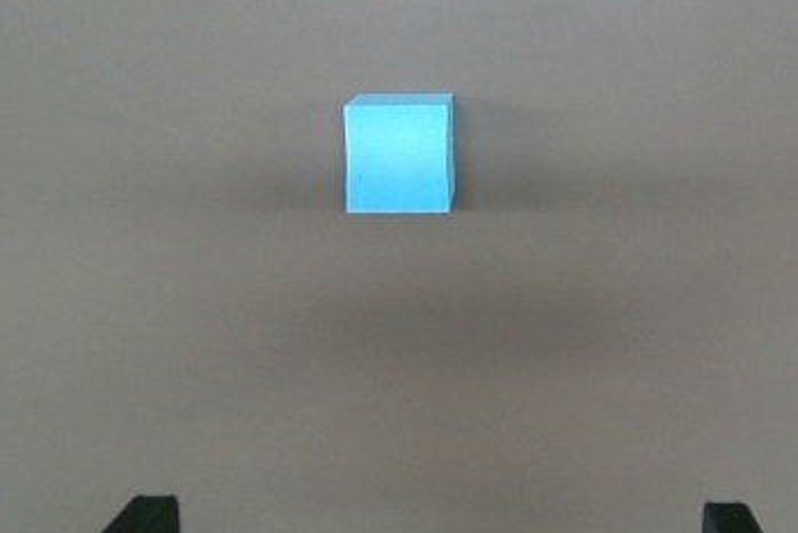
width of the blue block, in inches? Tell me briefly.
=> Around 2.4 in across.
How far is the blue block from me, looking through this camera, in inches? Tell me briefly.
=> Somewhere near 19.3 in.
